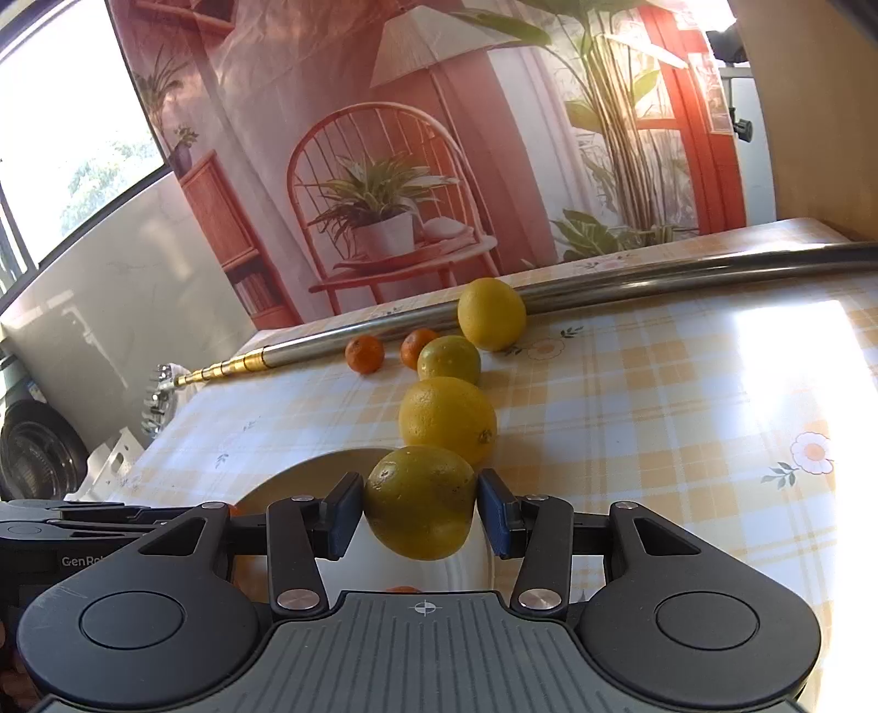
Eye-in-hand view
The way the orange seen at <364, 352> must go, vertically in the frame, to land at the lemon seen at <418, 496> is down.
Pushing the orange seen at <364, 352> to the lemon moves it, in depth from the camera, closer
